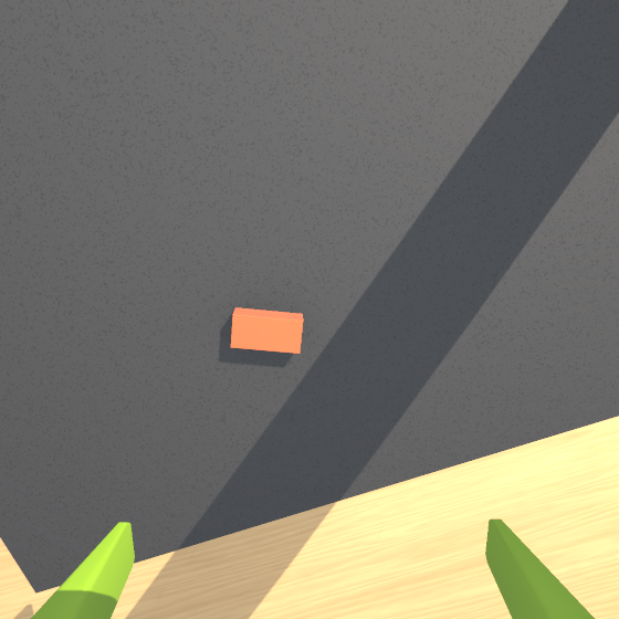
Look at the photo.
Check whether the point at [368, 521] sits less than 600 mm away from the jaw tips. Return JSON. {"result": true}
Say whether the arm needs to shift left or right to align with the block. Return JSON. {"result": "left"}
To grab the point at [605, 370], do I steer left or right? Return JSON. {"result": "right"}
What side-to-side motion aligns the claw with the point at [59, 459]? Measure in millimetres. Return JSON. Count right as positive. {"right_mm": -184}
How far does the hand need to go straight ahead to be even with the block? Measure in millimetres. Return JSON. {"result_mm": 201}
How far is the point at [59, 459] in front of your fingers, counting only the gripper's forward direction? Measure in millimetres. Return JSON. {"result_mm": 215}
